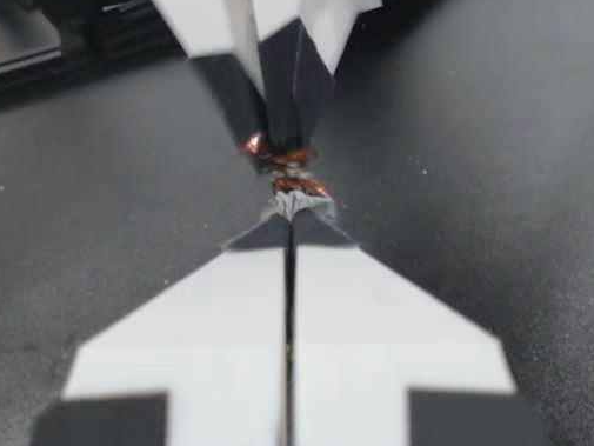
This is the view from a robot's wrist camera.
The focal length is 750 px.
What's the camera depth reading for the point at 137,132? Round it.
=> It's about 21 inches away.
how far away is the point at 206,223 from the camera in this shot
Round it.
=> About 18 inches.
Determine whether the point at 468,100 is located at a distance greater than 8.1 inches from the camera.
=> Yes.
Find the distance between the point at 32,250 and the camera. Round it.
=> Roughly 19 inches from the viewpoint.
